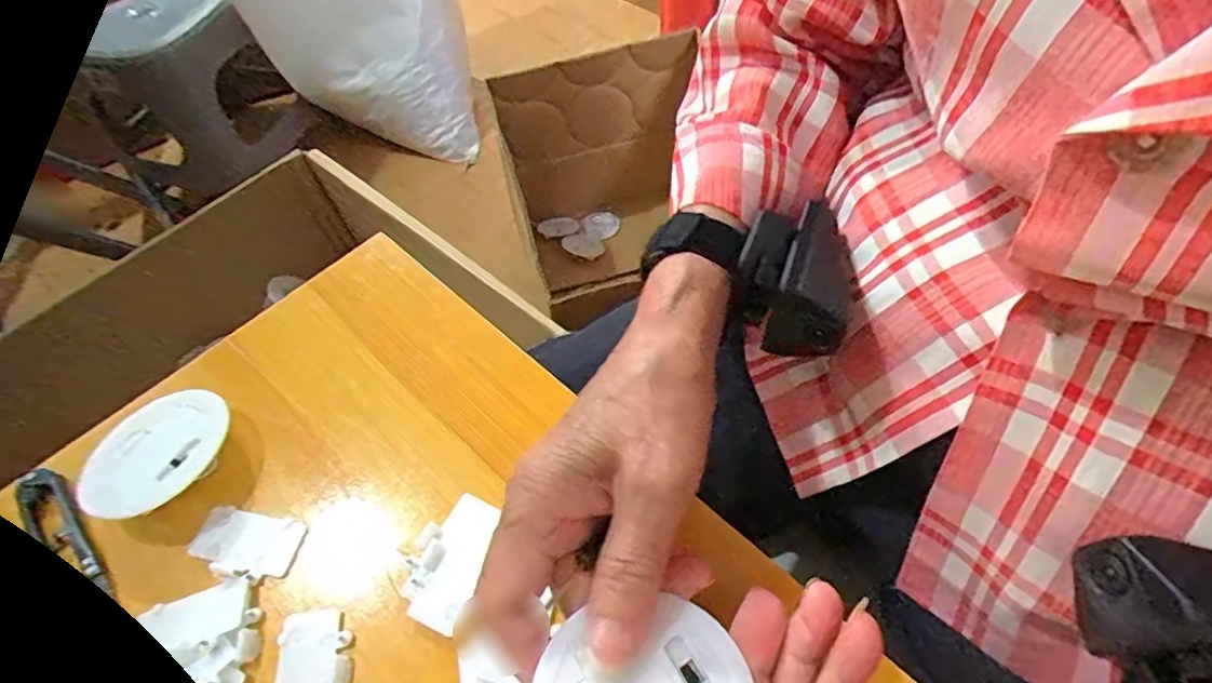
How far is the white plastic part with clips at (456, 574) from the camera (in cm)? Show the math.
Endpoints: (475, 496), (422, 625)
True span ≈ 5.8 cm
Apparent span = √((475 − 422)² + (625 − 496)²) = 139 px
Focal length ≈ 620 px
Distance from the camera = focal length × true span / apparent span = 620 × 5.8 / 139 = 25.9 cm
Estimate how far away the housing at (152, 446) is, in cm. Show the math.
Endpoints: (81, 509), (225, 401)
True span ≈ 8.4 cm
Apparent span = √((225 − 81)² + (509 − 401)²) = 180 px
Distance from the camera = focal length × true span / apparent span = 620 × 8.4 / 180 = 28.9 cm
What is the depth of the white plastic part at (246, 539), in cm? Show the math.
Endpoints: (195, 536), (297, 555)
True span ≈ 4.5 cm
Apparent span = √((297 − 195)² + (555 − 536)²) = 104 px
Distance from the camera = focal length × true span / apparent span = 620 × 4.5 / 104 = 26.8 cm
